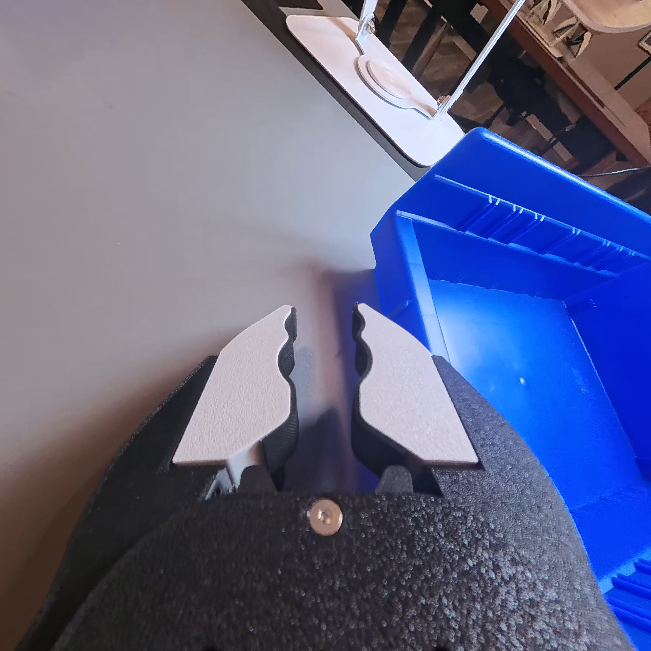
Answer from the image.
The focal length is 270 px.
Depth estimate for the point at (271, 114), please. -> 9.1 in
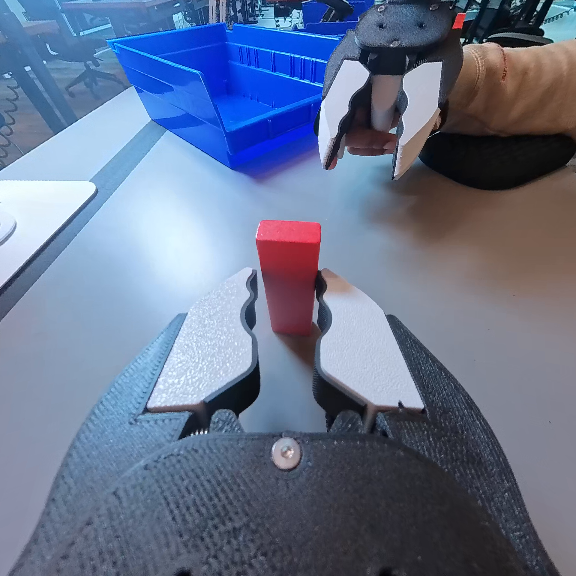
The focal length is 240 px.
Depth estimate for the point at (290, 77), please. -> 15.5 in
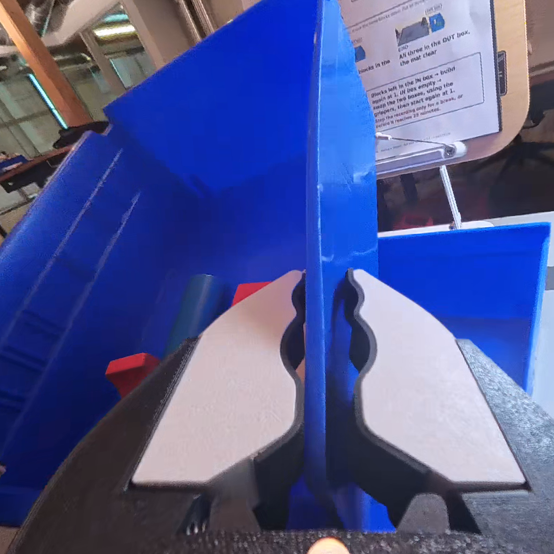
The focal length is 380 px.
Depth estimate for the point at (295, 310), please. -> 4.2 in
